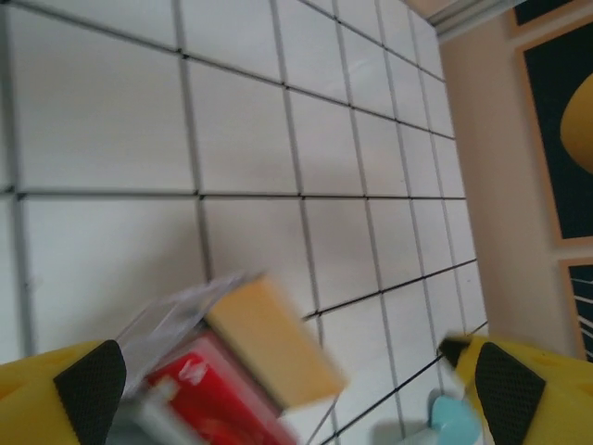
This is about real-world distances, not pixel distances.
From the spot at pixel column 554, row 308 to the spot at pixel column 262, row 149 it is 54.8 centimeters.
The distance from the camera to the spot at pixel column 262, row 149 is 29.2 centimeters.
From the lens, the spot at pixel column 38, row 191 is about 18.0 centimeters away.
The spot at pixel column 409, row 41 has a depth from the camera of 53.7 centimeters.
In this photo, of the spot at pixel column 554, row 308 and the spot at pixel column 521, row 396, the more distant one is the spot at pixel column 554, row 308.
